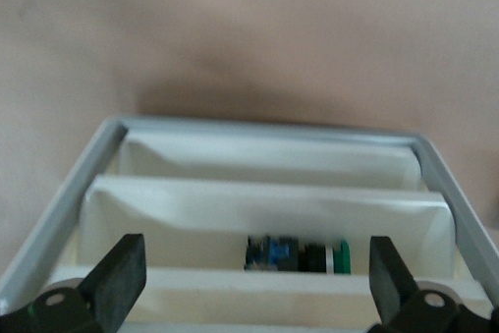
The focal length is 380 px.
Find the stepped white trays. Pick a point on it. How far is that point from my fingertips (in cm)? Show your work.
Where the fingertips would meet: at (258, 257), depth ≈ 16.4 cm
Stepped white trays: at (260, 167), depth ≈ 33.8 cm
Forward = object depth - fingertip depth = 33.8 - 16.4 = 17.4 cm
Right of the fingertips ≈ -0.9 cm
Down from the fingertips ≈ -1.4 cm
Straight-line distance = √(forward² + right² + down²) = √(17.4² + (-0.9)² + (-1.4)²) = 17.5 cm
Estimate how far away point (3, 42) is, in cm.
30.7
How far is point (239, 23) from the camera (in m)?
0.297
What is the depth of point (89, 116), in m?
0.342
